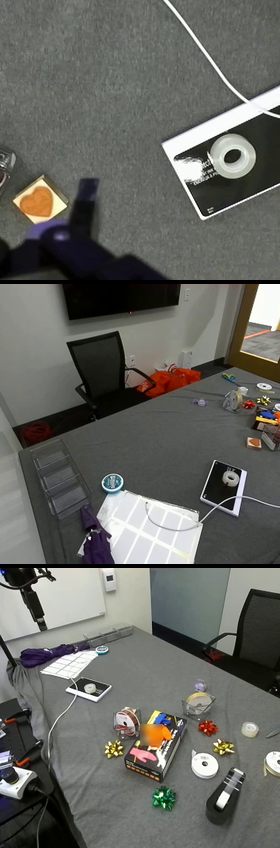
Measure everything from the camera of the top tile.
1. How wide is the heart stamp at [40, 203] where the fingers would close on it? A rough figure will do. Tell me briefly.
Close to 54 mm.
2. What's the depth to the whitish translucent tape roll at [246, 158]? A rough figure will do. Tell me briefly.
537 mm, roughly.
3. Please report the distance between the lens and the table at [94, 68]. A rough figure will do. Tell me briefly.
Somewhere near 524 mm.
